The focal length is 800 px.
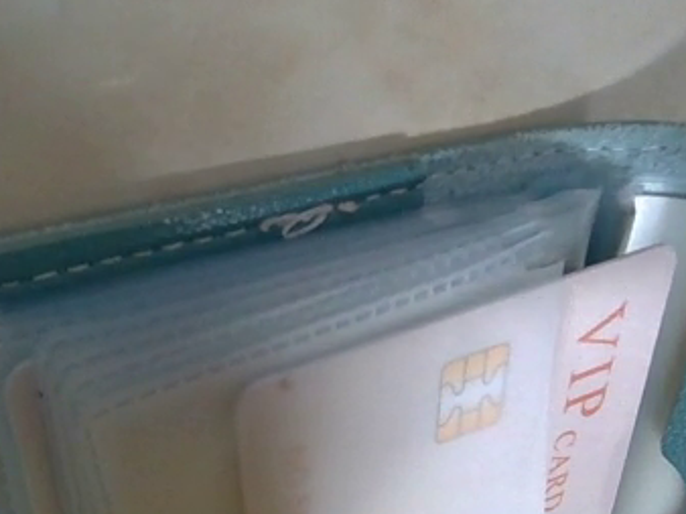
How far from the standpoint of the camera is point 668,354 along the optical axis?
0.101 m

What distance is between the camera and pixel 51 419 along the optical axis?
6.6 centimetres

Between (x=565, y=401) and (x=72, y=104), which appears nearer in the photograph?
(x=72, y=104)

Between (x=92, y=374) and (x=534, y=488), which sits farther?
(x=534, y=488)

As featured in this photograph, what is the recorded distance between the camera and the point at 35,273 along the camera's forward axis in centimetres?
6.8

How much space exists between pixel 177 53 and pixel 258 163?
1.3 centimetres

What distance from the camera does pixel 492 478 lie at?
9.5 cm

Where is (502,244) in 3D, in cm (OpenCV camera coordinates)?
(1.6, -0.1, 8.3)

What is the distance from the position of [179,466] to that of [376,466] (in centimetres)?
2.3

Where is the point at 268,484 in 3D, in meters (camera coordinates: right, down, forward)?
(-0.007, 0.023, 0.078)

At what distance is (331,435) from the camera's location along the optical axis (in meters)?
0.079

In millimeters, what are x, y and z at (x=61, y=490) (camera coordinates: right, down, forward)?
(-26, 21, 69)

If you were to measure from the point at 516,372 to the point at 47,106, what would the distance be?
0.055 metres

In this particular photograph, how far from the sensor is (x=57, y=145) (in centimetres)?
6.6

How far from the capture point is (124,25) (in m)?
0.065

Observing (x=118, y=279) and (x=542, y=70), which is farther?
(x=542, y=70)

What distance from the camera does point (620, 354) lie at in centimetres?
9.7

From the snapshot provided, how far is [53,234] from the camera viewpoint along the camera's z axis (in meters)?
0.068

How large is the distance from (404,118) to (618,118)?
0.032 meters

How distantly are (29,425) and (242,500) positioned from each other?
0.023 metres

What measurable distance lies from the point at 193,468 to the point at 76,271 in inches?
0.84
